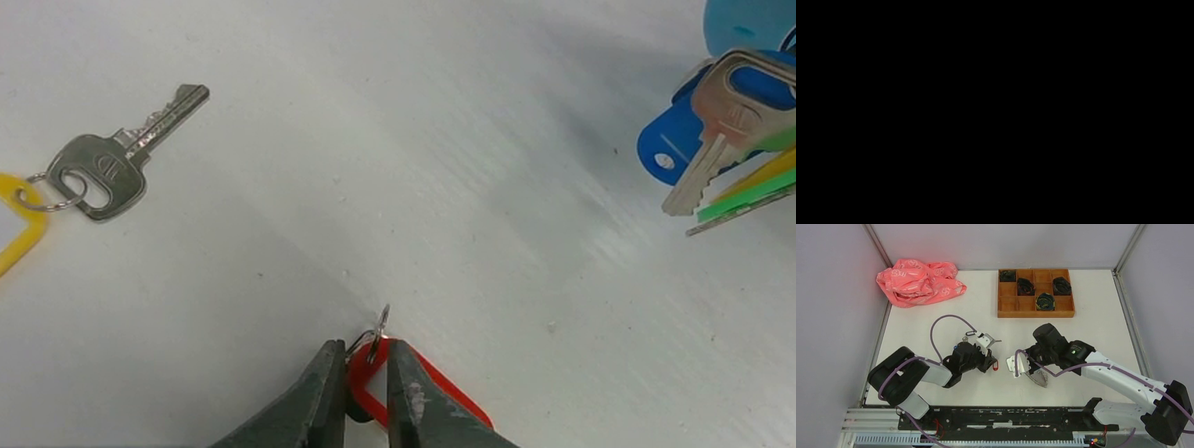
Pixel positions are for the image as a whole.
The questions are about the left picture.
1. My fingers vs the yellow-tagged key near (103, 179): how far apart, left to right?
left: 0.07 metres
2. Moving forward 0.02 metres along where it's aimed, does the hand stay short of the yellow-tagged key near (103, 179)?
yes
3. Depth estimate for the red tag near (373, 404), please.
0.15 metres
